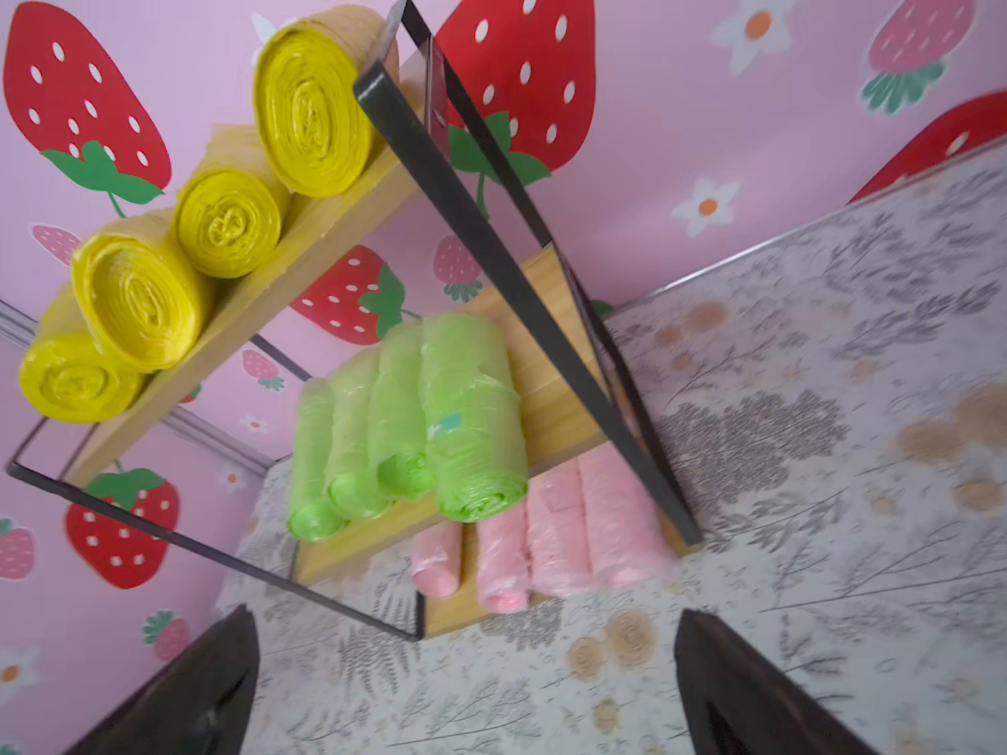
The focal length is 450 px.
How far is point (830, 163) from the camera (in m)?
0.417
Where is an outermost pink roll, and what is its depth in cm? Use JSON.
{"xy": [437, 546], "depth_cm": 44.3}
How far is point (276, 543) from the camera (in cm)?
76.2
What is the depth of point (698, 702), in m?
0.087
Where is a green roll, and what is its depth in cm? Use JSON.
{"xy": [476, 450], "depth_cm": 25.4}
